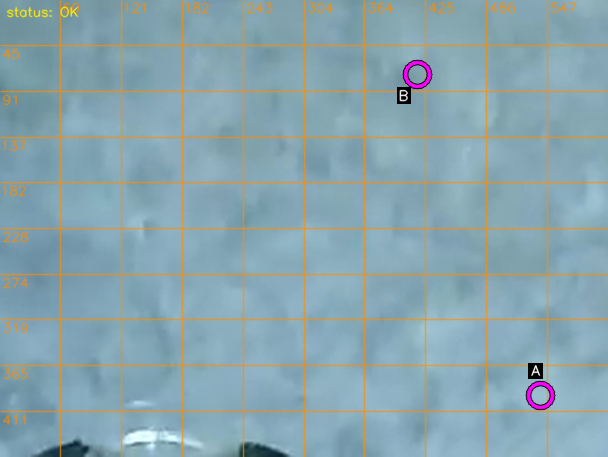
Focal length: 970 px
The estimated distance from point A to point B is 0.060 m.
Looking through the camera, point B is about 0.166 m away.
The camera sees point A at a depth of 0.174 m.
